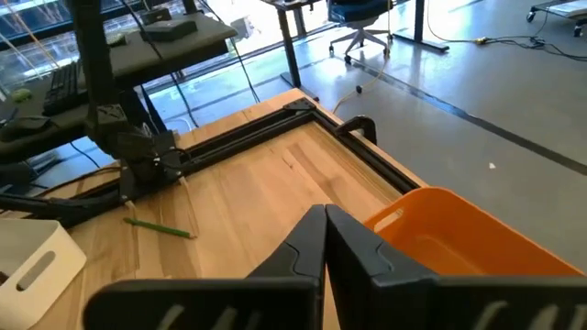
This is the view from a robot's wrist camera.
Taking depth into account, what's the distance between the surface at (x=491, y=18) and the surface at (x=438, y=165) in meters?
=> Roughly 2.46 metres.
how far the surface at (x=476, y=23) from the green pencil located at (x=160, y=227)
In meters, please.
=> I get 3.74 metres.
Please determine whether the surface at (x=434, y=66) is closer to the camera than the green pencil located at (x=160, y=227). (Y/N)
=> N
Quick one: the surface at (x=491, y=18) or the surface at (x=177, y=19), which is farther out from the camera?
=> I think the surface at (x=491, y=18).
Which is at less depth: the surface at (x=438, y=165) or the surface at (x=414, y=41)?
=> It's the surface at (x=438, y=165).
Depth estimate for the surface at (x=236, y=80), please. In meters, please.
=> 3.16 metres, roughly.
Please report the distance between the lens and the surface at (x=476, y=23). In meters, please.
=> 3.13 metres.
